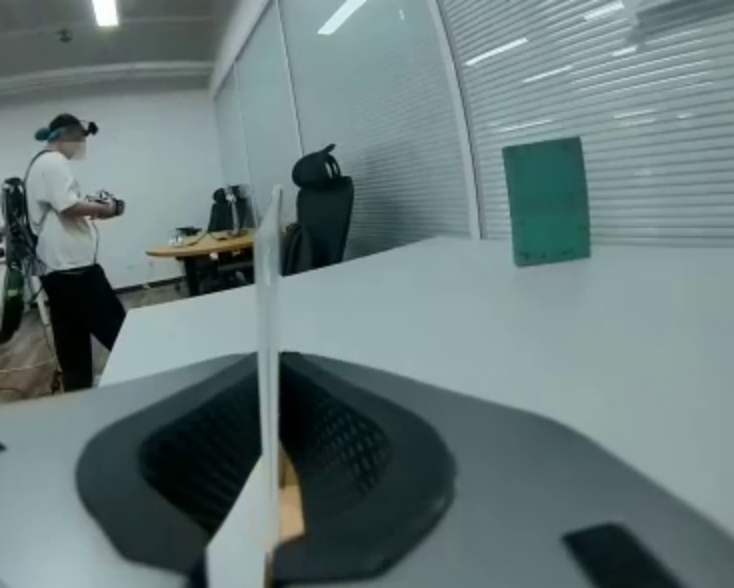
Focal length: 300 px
Operator: Camera distance of pixel (29,365)? Roughly is fine.
Robot: 143 centimetres
Operator: For this image, determine the depth of pixel (433,91). Roughly is fine.
Robot: 92 centimetres
Operator: Which sits further from the lens, pixel (421,317) or pixel (339,21)?
Robot: pixel (339,21)
Operator: depth from camera for pixel (95,67)
Roughly is fine.
Robot: 177 centimetres
Operator: need distance pixel (433,91) to pixel (313,251)
Roughly is fine.
Robot: 75 centimetres
Operator: Checking: how far is pixel (421,317) from pixel (29,365)? Roughly is fine.
Robot: 273 centimetres
